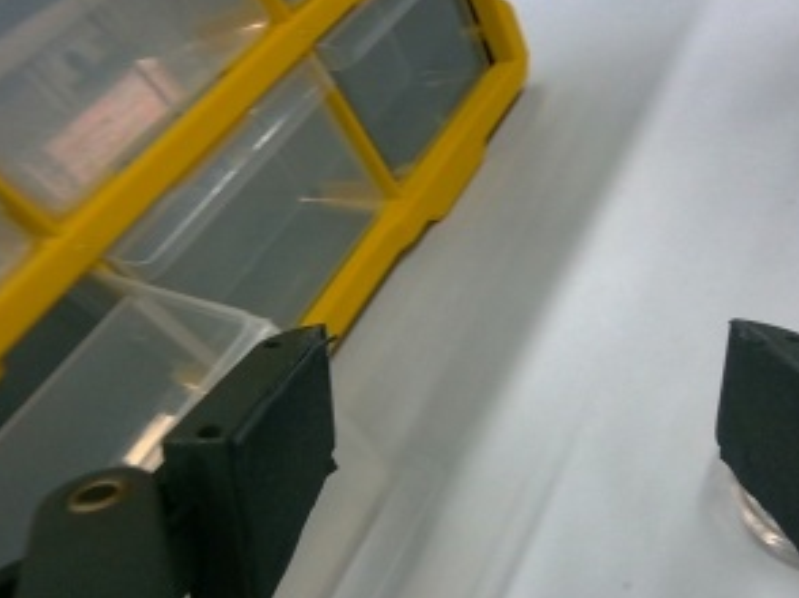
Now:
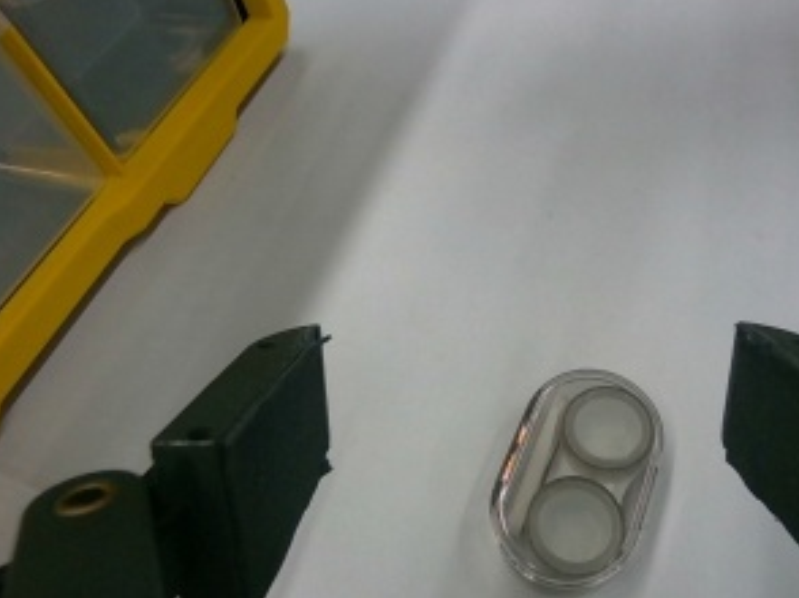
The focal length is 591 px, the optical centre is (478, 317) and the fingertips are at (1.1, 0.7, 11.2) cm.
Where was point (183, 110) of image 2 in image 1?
[444, 142]
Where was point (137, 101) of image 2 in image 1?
[411, 139]
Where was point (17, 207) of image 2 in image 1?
[323, 231]
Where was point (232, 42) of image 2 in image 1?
[481, 84]
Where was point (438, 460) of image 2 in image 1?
[676, 433]
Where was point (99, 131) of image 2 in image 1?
[386, 163]
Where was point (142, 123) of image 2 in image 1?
[414, 156]
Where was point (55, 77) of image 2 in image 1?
[360, 123]
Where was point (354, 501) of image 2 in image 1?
[593, 468]
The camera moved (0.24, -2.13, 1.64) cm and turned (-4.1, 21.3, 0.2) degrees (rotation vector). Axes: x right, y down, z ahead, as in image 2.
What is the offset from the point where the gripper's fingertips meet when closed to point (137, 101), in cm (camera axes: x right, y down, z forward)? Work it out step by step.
Same point in image 1: (411, 139)
Lens distortion: small
Corrected for the turn = (411, 139) rotated by (4.1, -21.3, -0.2) degrees = (160, 66)
Parallax in y = 66 − 101 = -35 px
Pixels from centre = 66 − 317 = -251 px
Depth = (focal length × move down − pixels from centre × move ahead) ÷ parallax = (591 × (-2.13) − (-251) × 1.64) ÷ (-35) = (-1258.83 − (-411.64)) ÷ (-35) = -847.19 ÷ (-35) = 24.2 cm
Right of the camera = (x − centre x) × depth ÷ focal length = (137 − 478) × 24.2 ÷ 591 = -14.0 cm
Down from the camera = (y − centre y) × depth ÷ focal length = (101 − 317) × 24.2 ÷ 591 = -8.8 cm
Offset = (right, down, depth) − fingertips = (-14.0, -8.8, 24.2) − (1.1, 0.7, 11.2) = (-15.1, -9.5, 13.0) cm
Between the fingers? no
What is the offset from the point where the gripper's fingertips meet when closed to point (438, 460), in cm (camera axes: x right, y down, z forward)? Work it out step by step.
Same point in image 1: (676, 433)
Lens distortion: small
Corrected for the turn = (676, 433) rotated by (4.1, -21.3, -0.2) degrees = (449, 384)
Parallax in y = 384 − 460 = -76 px
Pixels from centre = 384 − 317 = 67 px
Depth = (focal length × move down − pixels from centre × move ahead) ÷ parallax = (591 × (-2.13) − 67 × 1.64) ÷ (-76) = (-1258.83 − 109.88) ÷ (-76) = -1368.71 ÷ (-76) = 18.0 cm
Right of the camera = (x − centre x) × depth ÷ focal length = (438 − 478) × 18.0 ÷ 591 = -1.2 cm
Down from the camera = (y − centre y) × depth ÷ focal length = (460 − 317) × 18.0 ÷ 591 = 4.4 cm
Offset = (right, down, depth) − fingertips = (-1.2, 4.4, 18.0) − (1.1, 0.7, 11.2) = (-2.3, 3.7, 6.8) cm
Between the fingers? no
